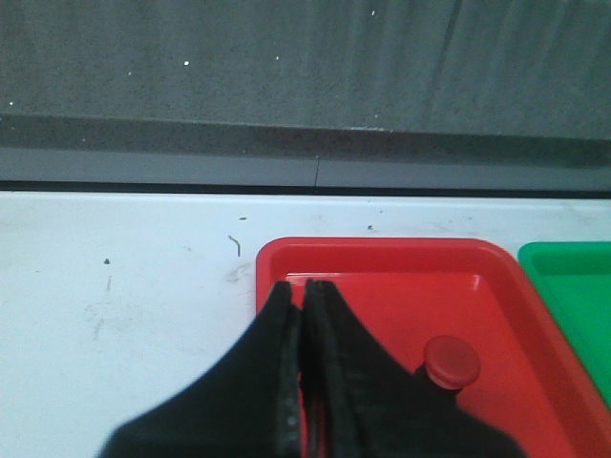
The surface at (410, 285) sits 0.47 m from the camera.
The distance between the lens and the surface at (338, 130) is 0.53 m.
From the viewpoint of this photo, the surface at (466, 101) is 0.62 m away.
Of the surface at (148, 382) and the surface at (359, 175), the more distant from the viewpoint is the surface at (359, 175).
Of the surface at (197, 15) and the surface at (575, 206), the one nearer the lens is the surface at (575, 206).
